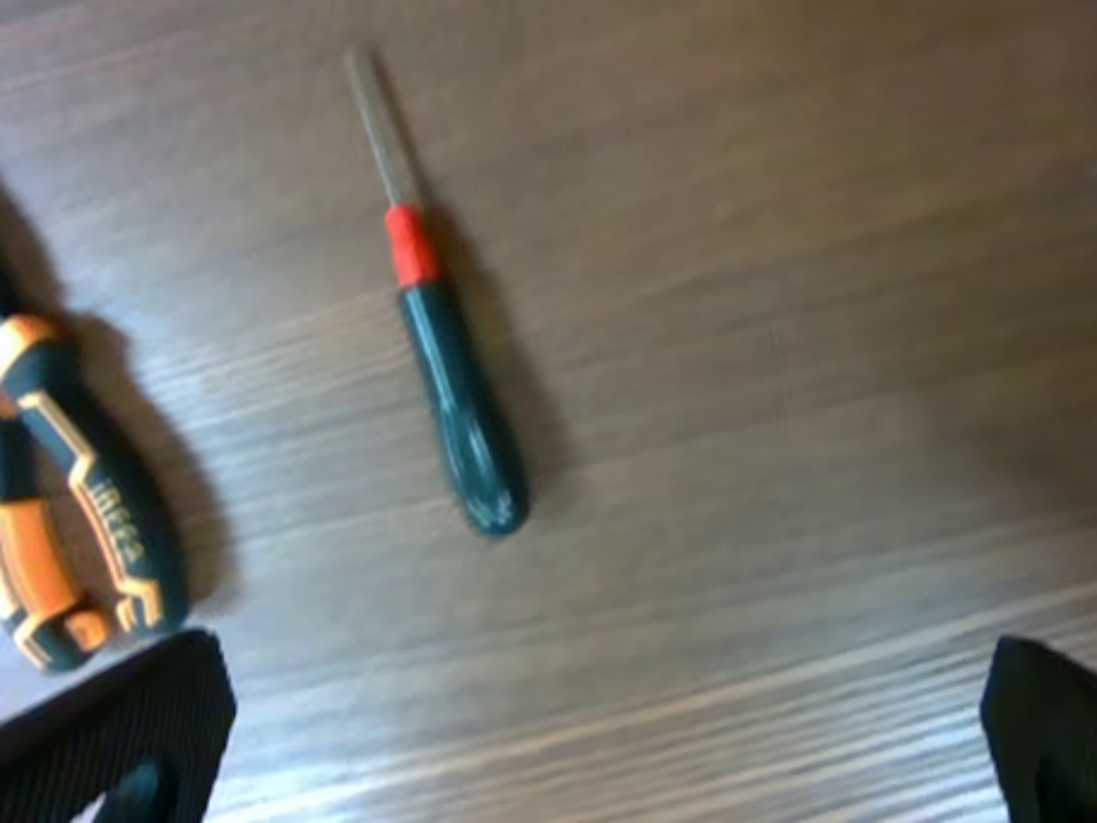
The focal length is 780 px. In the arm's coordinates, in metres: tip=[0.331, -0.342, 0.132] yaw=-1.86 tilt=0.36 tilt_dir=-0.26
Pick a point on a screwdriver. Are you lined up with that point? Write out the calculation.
Screwdriver: pixel (479, 451)
Going straight down, the gripper lands at: (615, 470)
Error right in the image ≈ -0.038 m
Error up in the image ≈ 0.009 m
Image right, in the arm's axes = (cos(yaw), sin(yaw)) = (cos(-1.86), sin(-1.86)) = (-0.285, -0.958)
Image up, in the arm's axes = (-sin(yaw), cos(yaw)) = (0.958, -0.285)
Move = error right · image right + error up · image up = -0.038 · (-0.285, -0.958) + 0.009 · (0.958, -0.285) = (0.019, 0.034) m
Target = tip + move = (0.331, -0.342) + (0.019, 0.034) = (0.350, -0.308) m
Distance to move = √(0.019² + 0.034²) = 0.039 m
Lined up (within 0.02 m)? 0.039 ≥ 0.02, so no
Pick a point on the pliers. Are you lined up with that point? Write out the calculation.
Pliers: pixel (15, 400)
Going straight down, the gripper lands at: (615, 470)
Error right in the image ≈ -0.176 m
Error up in the image ≈ 0.022 m
Image right, in the arm's axes = (cos(yaw), sin(yaw)) = (cos(-1.86), sin(-1.86)) = (-0.285, -0.958)
Image up, in the arm's axes = (-sin(yaw), cos(yaw)) = (0.958, -0.285)
Move = error right · image right + error up · image up = -0.176 · (-0.285, -0.958) + 0.022 · (0.958, -0.285) = (0.071, 0.162) m
Target = tip + move = (0.331, -0.342) + (0.071, 0.162) = (0.402, -0.180) m
Distance to move = √(0.071² + 0.162²) = 0.177 m
Lined up (within 0.02 m)? 0.177 ≥ 0.02, so no
